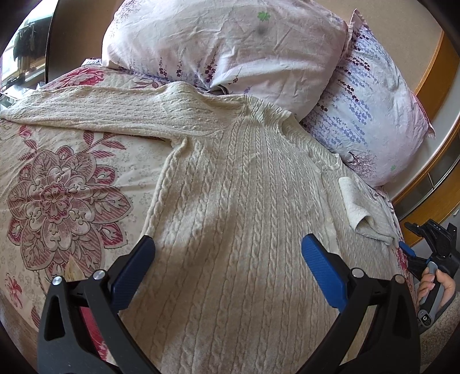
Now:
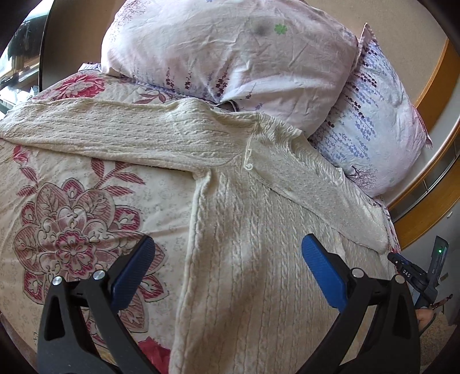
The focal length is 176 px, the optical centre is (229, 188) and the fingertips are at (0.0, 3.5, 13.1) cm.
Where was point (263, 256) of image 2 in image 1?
[230, 218]
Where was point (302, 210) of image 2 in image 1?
[286, 184]
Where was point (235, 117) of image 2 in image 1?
[223, 99]
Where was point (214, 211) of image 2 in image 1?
[183, 171]
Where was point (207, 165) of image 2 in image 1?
[184, 133]
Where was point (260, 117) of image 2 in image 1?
[247, 99]
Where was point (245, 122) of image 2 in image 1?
[233, 104]
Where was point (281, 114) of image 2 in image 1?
[269, 96]
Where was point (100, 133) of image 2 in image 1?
[94, 112]
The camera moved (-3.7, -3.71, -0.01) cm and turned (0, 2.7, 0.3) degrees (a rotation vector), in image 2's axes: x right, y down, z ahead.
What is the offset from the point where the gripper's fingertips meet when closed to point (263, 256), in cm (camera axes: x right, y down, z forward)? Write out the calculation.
Same point in image 1: (230, 218)
Lens distortion: small
With the camera's turn undone = (230, 218) rotated by (0, -2.7, -0.3) degrees = (222, 218)
Shift in x = 222 - 263 = -41 px
Pixels from centre = 222 - 229 = -7 px
Depth = (focal length * move right - pixels from centre * move ahead) / shift = (176 * (-3.7) - (-7) * (-0.01)) / (-41) = (-651.2 - 0.07) / (-41) = -651.27 / (-41) = 15.9 cm
Right of the camera ~ 3.3 cm
Down from the camera ~ 6.6 cm
Offset = (right, down, depth) - fingertips = (3.3, 6.6, 15.9) - (0.0, 3.5, 13.1) = (3.3, 3.1, 2.8) cm
Between the fingers? no
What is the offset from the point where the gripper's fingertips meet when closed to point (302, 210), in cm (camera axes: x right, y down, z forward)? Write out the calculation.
Same point in image 1: (286, 184)
Lens distortion: too large to triangulate
Depth by eye ~ 23.5 cm
Right of the camera ~ 10.5 cm
Down from the camera ~ 3.2 cm
Offset = (right, down, depth) - fingertips = (10.5, 3.2, 23.5) - (0.0, 3.5, 13.1) = (10.5, -0.3, 10.4) cm
Between the fingers? no
